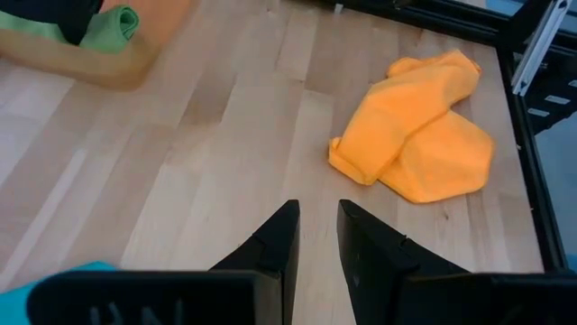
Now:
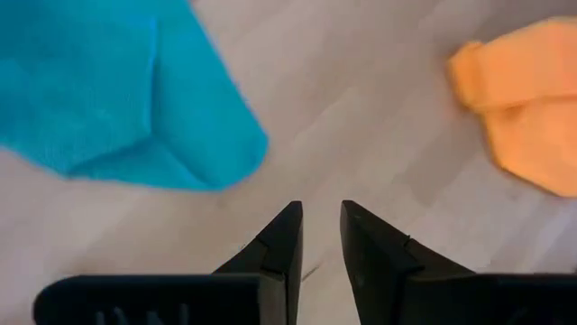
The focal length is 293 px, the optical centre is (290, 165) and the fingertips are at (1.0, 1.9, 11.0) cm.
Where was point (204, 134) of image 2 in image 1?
out of view
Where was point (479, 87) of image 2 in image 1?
[358, 168]
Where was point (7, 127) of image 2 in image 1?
out of view
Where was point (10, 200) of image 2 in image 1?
out of view
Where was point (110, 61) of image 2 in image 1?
out of view
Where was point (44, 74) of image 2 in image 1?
out of view
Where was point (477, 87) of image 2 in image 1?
[357, 169]
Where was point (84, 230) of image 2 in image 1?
out of view
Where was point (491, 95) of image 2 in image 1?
[374, 163]
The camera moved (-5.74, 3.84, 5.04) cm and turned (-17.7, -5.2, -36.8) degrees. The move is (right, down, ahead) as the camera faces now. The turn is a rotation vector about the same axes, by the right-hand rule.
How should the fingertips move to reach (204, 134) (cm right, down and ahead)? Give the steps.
Match in image 1: out of view, so can't triangulate
Depth by eye ≈ 24.0 cm
Right of the camera = (x - centre x) * depth / focal length = (204 - 290) * 24.0 / 293 = -7.0 cm
Down from the camera = (y - centre y) * depth / focal length = (134 - 165) * 24.0 / 293 = -2.5 cm
Offset = (right, down, depth) - fingertips = (-7.0, -2.5, 24.0) - (1.0, 1.9, 11.0) = (-8.0, -4.4, 13.0) cm
If I closed now, would that point be between the fingertips? no
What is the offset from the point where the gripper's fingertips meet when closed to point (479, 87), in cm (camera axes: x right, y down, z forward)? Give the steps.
Match in image 1: (358, 168)
Lens distortion: small
Corrected for the turn = (358, 168) rotated by (17.7, 5.2, 36.8) degrees = (400, 132)
Shift in x = 400 - 479 = -79 px
Pixels from centre = 400 - 290 = 110 px
Depth = (focal length * move right - pixels from centre * move ahead) / shift = (293 * (-5.74) - 110 * 5.04) / (-79) = (-1681.82 - 554.4) / (-79) = -2236.22 / (-79) = 28.3 cm
Right of the camera ≈ 18.5 cm
Down from the camera ≈ -7.6 cm
Offset = (right, down, depth) - fingertips = (18.5, -7.6, 28.3) - (1.0, 1.9, 11.0) = (17.5, -9.5, 17.3) cm
If I closed now, would that point be between the fingertips? no
